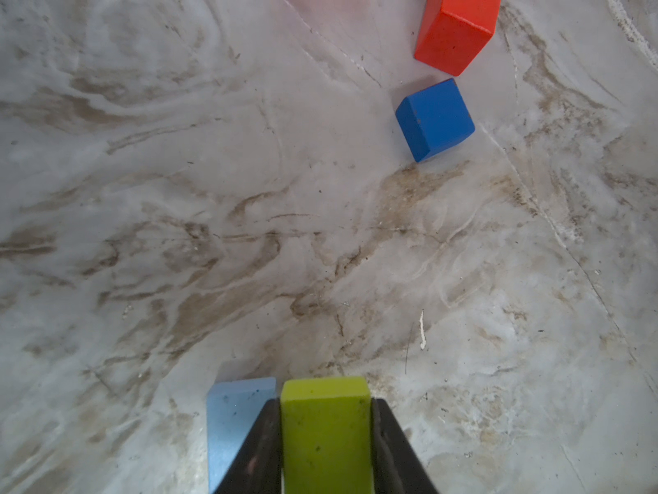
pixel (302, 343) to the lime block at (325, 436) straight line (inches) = 2.3
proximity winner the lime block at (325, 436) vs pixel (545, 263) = lime block at (325, 436)
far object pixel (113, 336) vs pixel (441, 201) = pixel (441, 201)
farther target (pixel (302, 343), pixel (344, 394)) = pixel (302, 343)
